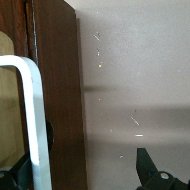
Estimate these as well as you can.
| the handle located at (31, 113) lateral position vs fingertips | 0.038 m to the left. |
